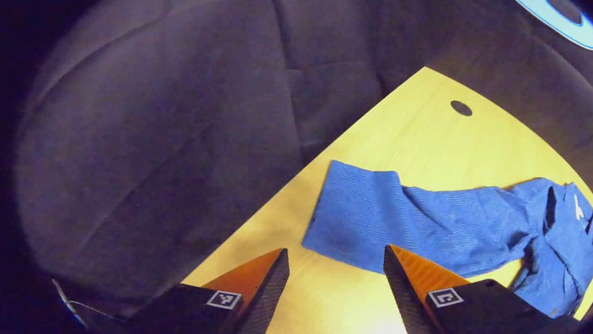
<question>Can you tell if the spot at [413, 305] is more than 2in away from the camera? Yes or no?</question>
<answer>Yes</answer>
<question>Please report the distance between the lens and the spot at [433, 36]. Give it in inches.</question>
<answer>12.9</answer>
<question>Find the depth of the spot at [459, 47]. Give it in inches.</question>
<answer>11.9</answer>
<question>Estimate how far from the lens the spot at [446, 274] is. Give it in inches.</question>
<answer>3.1</answer>
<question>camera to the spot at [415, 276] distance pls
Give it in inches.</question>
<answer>3.4</answer>
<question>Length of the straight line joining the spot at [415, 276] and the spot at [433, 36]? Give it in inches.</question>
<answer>21.3</answer>
